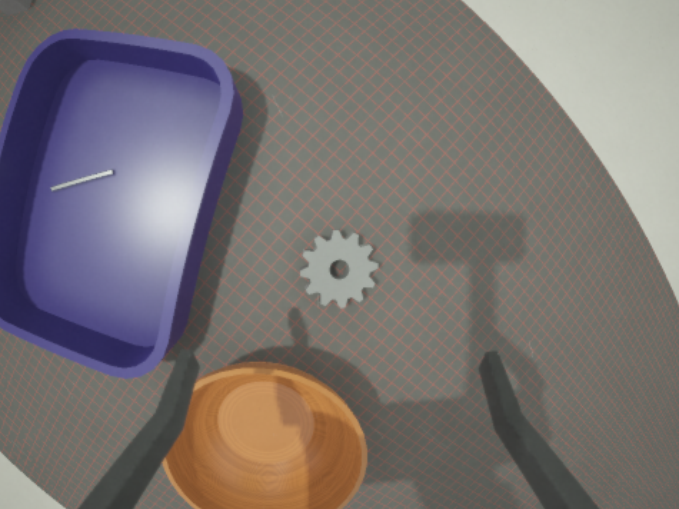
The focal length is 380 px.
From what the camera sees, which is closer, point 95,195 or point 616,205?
point 95,195

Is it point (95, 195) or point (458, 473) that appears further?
point (458, 473)

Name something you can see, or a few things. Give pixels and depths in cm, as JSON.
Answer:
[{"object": "bowl", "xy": [266, 449], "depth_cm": 22.3}, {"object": "tray", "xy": [116, 226], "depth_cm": 20.0}, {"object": "gear", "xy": [339, 283], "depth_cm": 21.0}]

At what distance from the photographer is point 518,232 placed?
23.4 cm

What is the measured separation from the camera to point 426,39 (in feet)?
0.70

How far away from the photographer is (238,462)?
0.22 m

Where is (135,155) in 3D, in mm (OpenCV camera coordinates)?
(-120, -60, 197)

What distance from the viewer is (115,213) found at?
0.20m

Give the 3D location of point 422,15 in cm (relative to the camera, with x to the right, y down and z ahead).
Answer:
(5.3, -15.8, 21.2)

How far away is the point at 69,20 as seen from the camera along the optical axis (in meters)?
0.18

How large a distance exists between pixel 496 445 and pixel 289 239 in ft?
0.72

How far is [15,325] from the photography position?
162 mm

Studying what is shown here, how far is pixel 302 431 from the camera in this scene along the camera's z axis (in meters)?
0.22

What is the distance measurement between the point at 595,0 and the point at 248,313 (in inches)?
70.42

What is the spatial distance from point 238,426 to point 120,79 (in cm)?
23.1

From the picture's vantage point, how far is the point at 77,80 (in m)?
0.19

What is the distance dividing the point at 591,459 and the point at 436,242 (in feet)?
0.90
